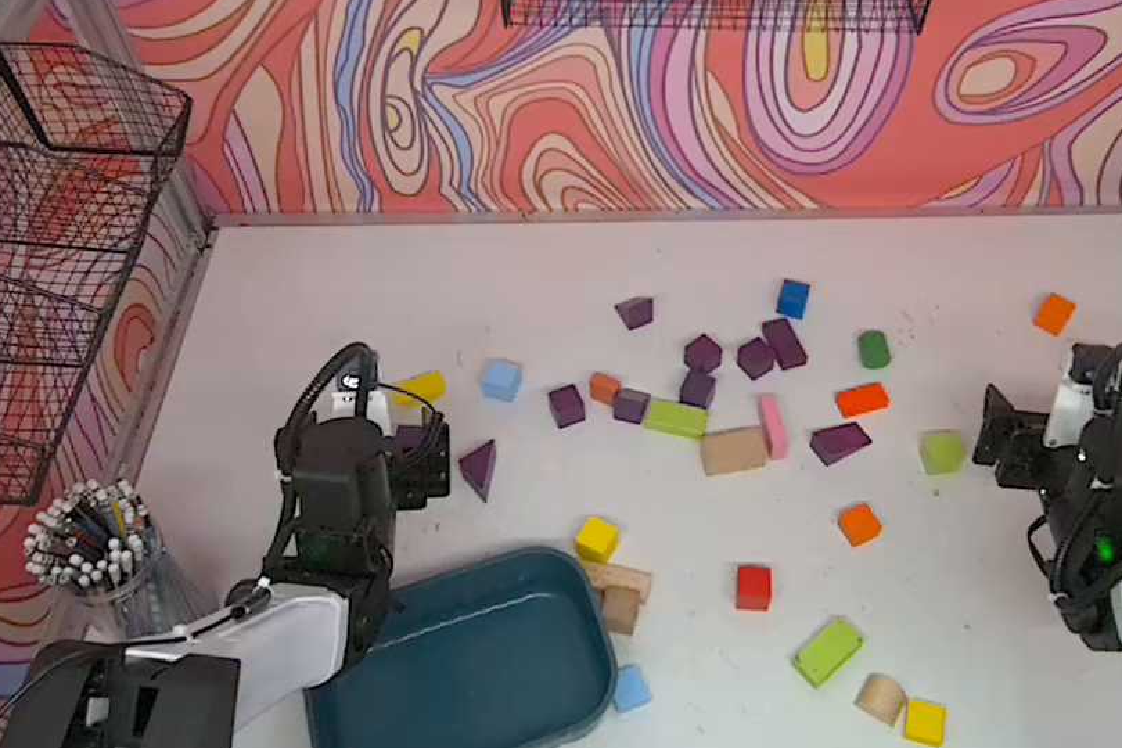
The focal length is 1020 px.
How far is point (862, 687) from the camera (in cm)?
87.3
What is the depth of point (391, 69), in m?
1.108
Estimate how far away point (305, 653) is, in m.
0.616
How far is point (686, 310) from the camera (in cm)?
112.4
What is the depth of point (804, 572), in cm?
93.5
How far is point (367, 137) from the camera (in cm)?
117.4
